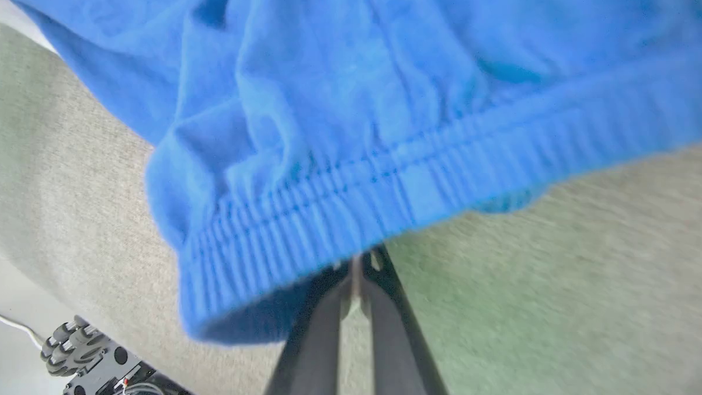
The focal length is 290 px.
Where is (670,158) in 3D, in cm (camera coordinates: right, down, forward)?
(9.4, -1.2, 7.9)

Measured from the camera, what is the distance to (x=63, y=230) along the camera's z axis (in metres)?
0.150

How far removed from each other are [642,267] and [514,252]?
0.037 metres

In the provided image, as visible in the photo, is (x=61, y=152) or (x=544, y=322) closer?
(x=544, y=322)

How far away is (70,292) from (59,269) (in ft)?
0.048

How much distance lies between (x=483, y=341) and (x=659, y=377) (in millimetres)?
54

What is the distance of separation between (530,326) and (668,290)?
4.1 cm

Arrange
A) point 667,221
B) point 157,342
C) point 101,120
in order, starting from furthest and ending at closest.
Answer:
point 157,342
point 101,120
point 667,221

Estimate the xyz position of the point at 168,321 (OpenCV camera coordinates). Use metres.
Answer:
(-0.093, 0.063, 0.146)

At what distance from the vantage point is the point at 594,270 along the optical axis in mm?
85

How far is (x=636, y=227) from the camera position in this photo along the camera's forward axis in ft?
0.268

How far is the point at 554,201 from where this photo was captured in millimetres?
86

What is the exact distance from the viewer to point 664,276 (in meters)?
0.080

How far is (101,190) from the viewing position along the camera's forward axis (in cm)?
13.6

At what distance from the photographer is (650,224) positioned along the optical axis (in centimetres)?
8.1

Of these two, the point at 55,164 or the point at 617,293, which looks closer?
the point at 617,293

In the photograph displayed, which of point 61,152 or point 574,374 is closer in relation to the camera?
point 574,374

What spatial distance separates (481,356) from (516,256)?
3.6 cm

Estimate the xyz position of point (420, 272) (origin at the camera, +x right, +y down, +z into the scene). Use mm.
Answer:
(23, 25, 97)

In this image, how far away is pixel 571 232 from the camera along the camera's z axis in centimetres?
8.6

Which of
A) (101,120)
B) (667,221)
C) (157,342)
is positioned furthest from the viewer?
(157,342)

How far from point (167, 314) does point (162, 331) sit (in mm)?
12

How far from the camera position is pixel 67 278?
0.160 m
